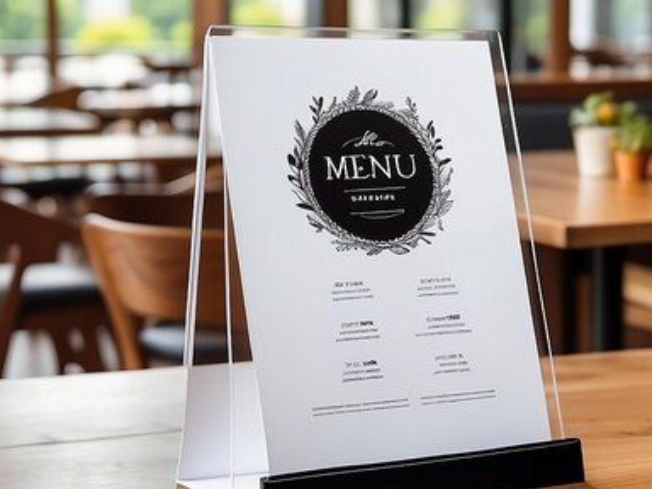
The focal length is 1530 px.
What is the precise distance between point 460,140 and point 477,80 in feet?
0.18

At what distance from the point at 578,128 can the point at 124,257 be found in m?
1.40

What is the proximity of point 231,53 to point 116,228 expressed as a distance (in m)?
1.62

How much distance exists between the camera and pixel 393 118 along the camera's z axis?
3.61ft

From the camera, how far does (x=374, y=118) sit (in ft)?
3.58

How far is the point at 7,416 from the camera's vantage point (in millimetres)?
1259

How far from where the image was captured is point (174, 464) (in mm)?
1120

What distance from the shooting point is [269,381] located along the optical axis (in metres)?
1.00

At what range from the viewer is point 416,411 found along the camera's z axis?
104cm

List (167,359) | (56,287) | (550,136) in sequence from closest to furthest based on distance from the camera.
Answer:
(167,359), (56,287), (550,136)

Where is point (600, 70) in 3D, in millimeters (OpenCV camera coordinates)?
(2307, -1464, 12770)

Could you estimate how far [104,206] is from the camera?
11.3ft

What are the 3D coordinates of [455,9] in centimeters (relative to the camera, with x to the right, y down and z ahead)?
(115, -209, 1349)

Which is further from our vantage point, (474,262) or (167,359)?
(167,359)

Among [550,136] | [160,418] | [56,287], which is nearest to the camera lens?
[160,418]

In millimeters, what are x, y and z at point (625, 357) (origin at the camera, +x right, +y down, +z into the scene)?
(288, 108, 1459)

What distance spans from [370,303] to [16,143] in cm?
461

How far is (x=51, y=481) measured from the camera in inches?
42.1

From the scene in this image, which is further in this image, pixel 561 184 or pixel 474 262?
pixel 561 184

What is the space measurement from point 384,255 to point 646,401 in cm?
34

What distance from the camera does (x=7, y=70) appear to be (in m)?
12.7

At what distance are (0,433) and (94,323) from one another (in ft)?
8.72
